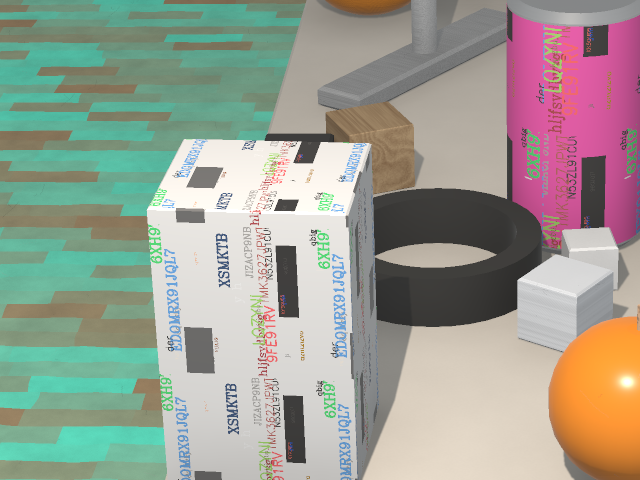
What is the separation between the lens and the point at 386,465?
887 millimetres

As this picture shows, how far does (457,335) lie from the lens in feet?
3.233

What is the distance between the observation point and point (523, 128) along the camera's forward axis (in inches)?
40.81

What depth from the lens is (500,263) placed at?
3.264 ft

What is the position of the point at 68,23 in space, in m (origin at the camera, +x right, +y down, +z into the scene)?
(-0.397, -0.342, 3.490)

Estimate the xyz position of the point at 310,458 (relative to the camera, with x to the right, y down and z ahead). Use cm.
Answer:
(-0.4, 8.6, 86.8)

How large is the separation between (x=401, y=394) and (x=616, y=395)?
13.4 cm

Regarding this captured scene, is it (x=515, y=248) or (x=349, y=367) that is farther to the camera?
(x=515, y=248)

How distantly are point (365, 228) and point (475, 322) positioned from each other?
0.467ft

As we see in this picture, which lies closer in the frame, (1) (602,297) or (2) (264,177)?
(2) (264,177)

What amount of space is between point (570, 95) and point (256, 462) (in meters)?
0.253

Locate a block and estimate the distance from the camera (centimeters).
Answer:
(563, 301), 95.5 centimeters

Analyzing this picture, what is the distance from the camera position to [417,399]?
0.935 m

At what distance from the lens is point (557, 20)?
1.003 meters

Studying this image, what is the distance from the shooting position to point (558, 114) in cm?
102.1

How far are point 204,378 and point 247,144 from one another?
0.096m

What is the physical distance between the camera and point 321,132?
1.204m

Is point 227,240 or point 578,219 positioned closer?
point 227,240
